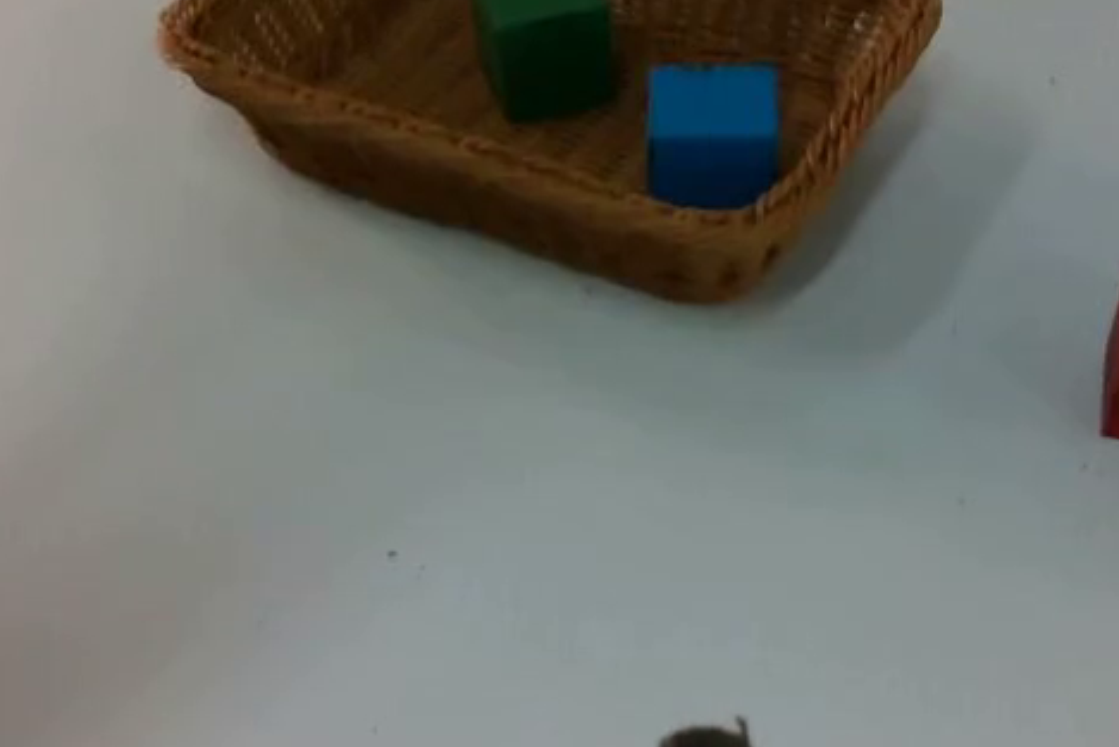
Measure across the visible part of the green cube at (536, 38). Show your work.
Physical span ≈ 5.6 cm
Edges: (481, 46), (611, 29)
Apparent span = √((611 − 481)² + (46 − 29)²) = 131 px
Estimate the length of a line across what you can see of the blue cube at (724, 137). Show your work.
Physical span ≈ 4.9 cm
Edges: (647, 137), (779, 137)
Apparent span = 779 − 647 = 132 px
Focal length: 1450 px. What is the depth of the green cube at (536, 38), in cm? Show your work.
Distance from the camera = focal length × physical span ÷ apparent span = 1450 × 5.6 ÷ 131 = 62.0 cm
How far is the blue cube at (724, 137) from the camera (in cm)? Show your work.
Distance from the camera = focal length × physical span ÷ apparent span = 1450 × 4.9 ÷ 132 = 53.8 cm
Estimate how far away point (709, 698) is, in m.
0.454
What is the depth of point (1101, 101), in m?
0.648
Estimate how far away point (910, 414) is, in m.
0.529
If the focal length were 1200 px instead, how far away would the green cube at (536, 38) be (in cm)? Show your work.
Distance from the camera = focal length × physical span ÷ apparent span = 1200 × 5.6 ÷ 131 = 51.3 cm
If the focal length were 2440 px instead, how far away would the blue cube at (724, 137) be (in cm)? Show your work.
Distance from the camera = focal length × physical span ÷ apparent span = 2440 × 4.9 ÷ 132 = 90.6 cm
